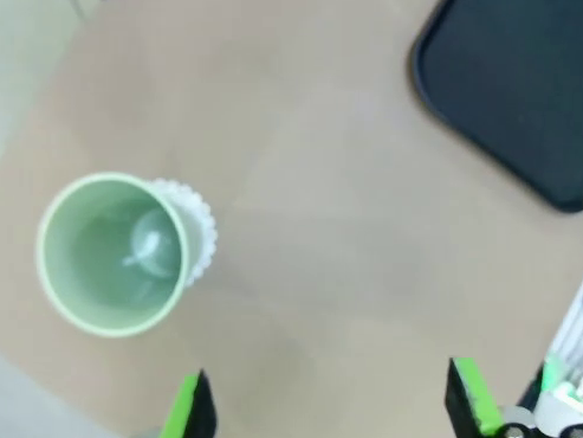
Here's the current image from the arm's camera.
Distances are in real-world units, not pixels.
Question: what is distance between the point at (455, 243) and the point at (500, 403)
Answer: 18.8 cm

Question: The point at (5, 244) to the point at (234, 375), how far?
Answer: 26.0 cm

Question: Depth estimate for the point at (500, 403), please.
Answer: 39.9 cm

